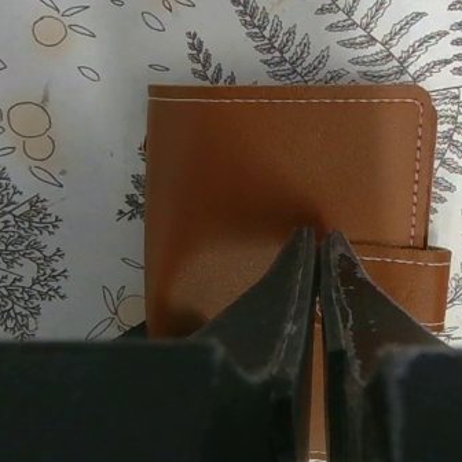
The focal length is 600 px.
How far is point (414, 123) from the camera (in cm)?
15.1
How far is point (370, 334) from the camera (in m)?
0.082
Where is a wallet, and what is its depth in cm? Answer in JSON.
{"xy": [274, 158], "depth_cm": 15.0}
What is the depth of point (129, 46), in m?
0.158
